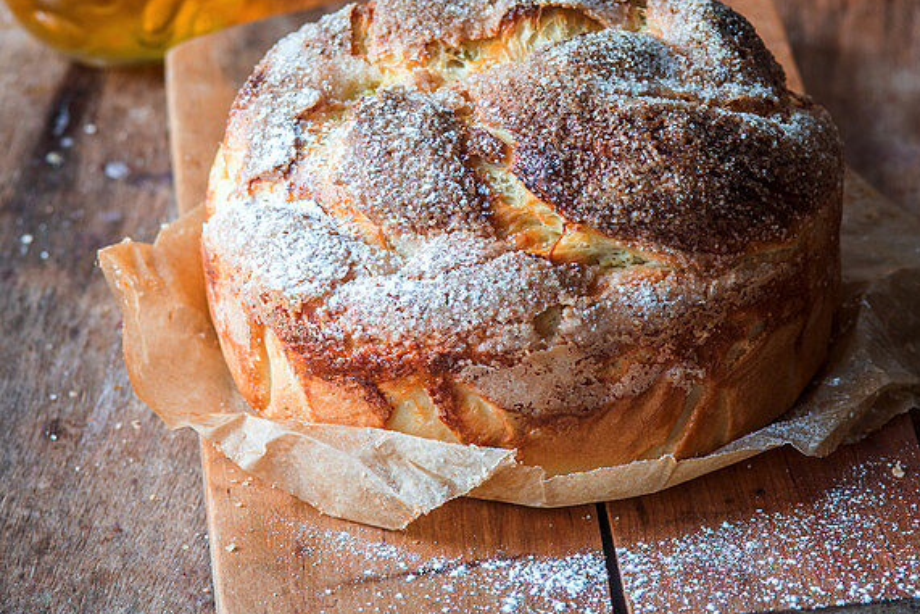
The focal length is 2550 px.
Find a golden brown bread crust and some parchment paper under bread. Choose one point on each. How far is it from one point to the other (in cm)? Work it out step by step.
Golden brown bread crust: pixel (527, 216), depth ≈ 70.3 cm
Parchment paper under bread: pixel (434, 472), depth ≈ 69.5 cm
Gap in the image plane ≈ 7.4 cm
Depth gap = 70.3 - 69.5 = 0.8 cm
Straight-line distance = √(gap in the image plane² + depth gap²) = √(7.4² + 0.8²) = 7.4 cm
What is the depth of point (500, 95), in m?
0.72
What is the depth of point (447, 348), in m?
0.69
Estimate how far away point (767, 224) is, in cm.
70.4
